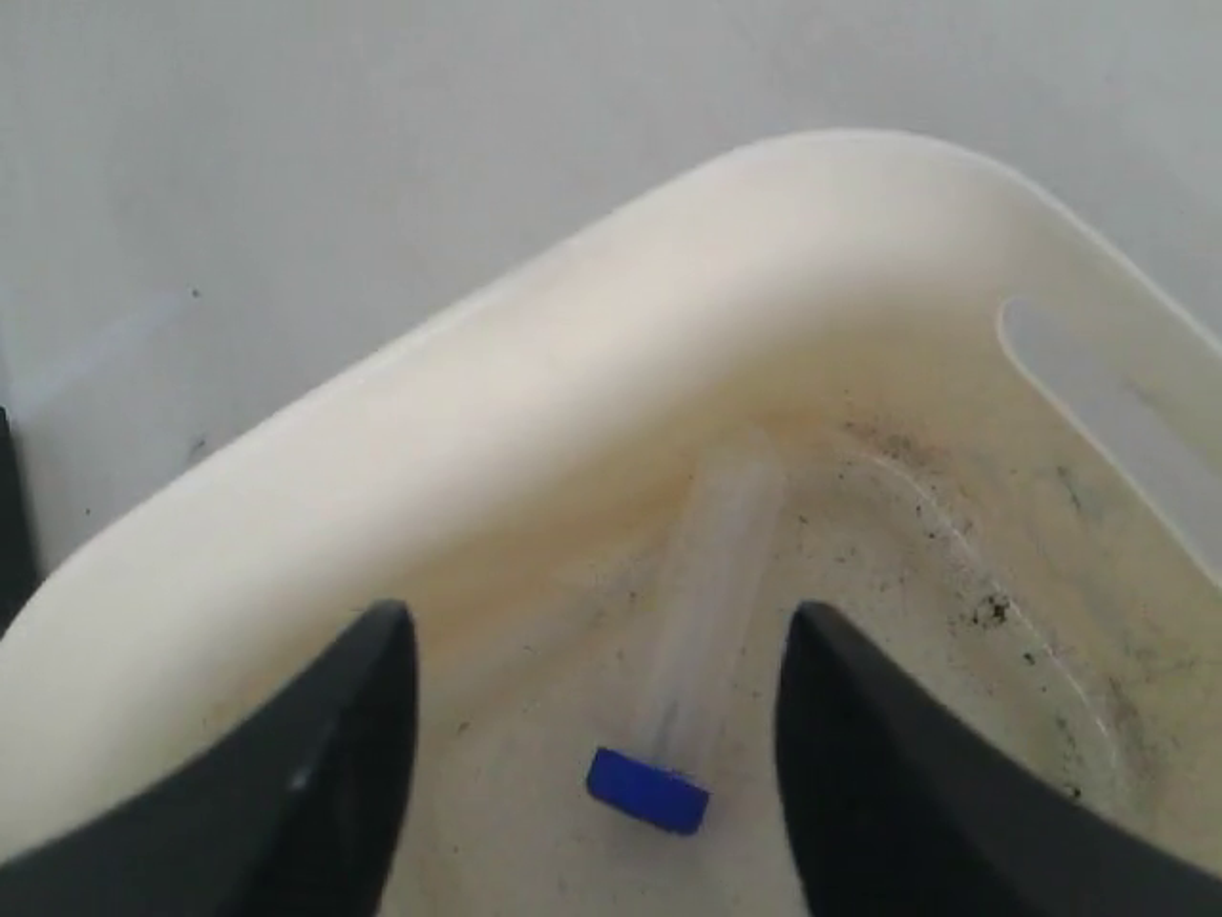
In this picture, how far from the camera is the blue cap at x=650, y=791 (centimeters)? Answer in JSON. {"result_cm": 27.9}
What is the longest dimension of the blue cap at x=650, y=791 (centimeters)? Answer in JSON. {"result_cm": 3.7}
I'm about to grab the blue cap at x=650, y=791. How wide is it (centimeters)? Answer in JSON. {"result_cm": 1.6}
